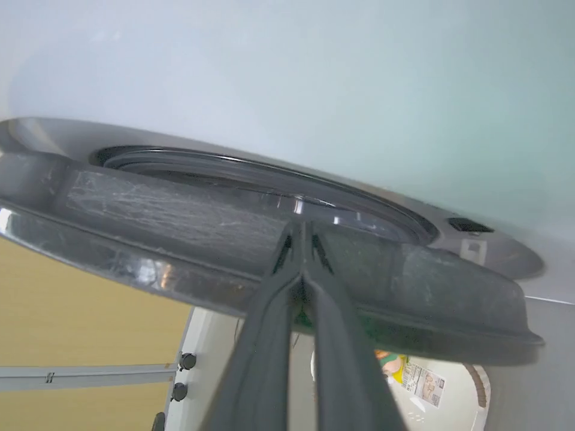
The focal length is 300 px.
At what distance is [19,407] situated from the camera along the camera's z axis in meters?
0.884

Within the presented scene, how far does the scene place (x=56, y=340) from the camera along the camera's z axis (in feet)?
3.107

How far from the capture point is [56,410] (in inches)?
37.53

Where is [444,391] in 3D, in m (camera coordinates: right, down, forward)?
(0.312, 0.351, 0.569)

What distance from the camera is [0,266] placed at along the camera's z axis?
840mm

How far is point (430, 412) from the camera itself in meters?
0.577

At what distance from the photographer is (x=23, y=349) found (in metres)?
0.892

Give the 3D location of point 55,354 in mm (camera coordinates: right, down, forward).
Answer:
(-753, 450, 949)

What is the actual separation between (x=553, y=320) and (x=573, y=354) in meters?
0.058

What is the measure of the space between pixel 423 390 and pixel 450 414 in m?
0.060

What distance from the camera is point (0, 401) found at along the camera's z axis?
0.851m

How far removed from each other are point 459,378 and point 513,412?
0.317 ft

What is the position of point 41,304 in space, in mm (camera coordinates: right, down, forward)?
(-767, 279, 913)

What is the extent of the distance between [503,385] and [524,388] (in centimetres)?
3.3

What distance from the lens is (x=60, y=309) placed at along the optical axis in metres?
0.948

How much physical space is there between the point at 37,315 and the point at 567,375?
1322mm

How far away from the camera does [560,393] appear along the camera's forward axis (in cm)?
45.2

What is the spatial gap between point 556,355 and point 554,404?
0.079m
